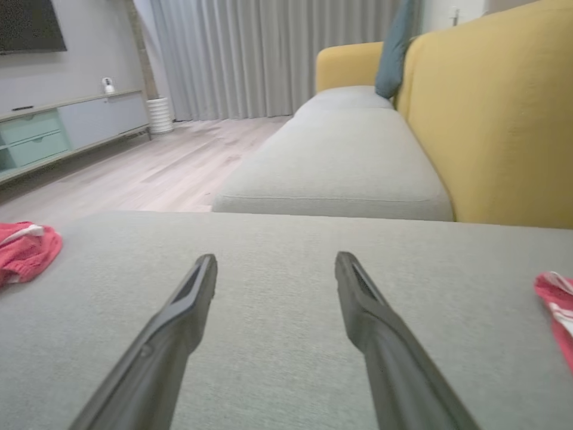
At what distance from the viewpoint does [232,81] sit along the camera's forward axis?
148.74 inches

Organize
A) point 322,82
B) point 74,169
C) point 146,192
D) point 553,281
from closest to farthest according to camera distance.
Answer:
point 553,281 < point 146,192 < point 74,169 < point 322,82

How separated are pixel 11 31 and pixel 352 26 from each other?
3029mm

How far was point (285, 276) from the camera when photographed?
341mm

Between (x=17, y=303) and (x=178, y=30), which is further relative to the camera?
(x=178, y=30)

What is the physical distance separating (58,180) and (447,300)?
104.00 inches

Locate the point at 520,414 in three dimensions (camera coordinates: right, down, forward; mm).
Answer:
(165, 140, 196)

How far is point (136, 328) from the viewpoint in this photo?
11.40 inches

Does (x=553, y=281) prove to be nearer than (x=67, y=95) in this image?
Yes

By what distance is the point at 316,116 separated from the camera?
1.428 m

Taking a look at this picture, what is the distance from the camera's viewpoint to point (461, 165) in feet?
2.129

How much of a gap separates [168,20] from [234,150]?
7.684 ft

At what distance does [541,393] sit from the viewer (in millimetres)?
207

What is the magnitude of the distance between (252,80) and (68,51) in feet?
6.311

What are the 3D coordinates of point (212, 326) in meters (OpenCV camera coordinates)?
(-0.074, 0.112, 0.282)

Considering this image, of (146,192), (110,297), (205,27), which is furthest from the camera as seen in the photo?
(205,27)

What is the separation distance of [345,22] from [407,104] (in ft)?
7.622

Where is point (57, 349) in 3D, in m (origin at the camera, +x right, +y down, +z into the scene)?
(-0.235, 0.137, 0.273)

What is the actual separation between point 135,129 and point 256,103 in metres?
1.555

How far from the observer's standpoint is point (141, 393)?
57mm

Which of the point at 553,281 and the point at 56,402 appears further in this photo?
the point at 553,281

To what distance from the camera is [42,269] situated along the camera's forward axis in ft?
1.315

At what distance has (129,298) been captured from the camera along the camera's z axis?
32.9 cm
